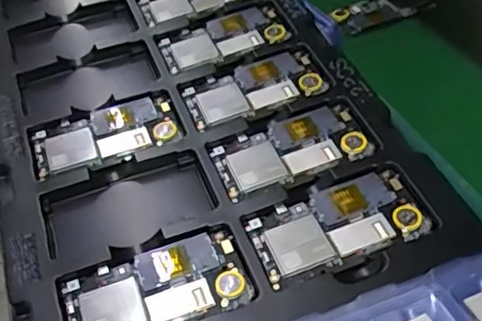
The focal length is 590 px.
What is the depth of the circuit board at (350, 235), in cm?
43.8
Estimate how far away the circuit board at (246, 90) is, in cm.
54.0
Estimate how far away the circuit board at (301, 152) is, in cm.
49.0
